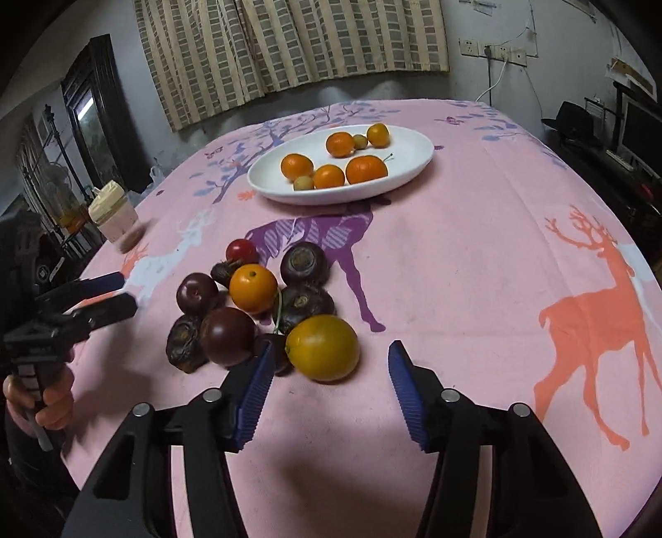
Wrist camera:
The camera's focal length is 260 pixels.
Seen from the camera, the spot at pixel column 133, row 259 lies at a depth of 12 inches.
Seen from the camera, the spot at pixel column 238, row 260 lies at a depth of 8 inches.
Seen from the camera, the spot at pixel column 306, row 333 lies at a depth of 5 inches.
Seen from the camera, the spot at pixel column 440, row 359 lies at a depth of 5 inches.
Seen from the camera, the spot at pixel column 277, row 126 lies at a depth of 24 inches.
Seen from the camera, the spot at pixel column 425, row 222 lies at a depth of 9 inches.
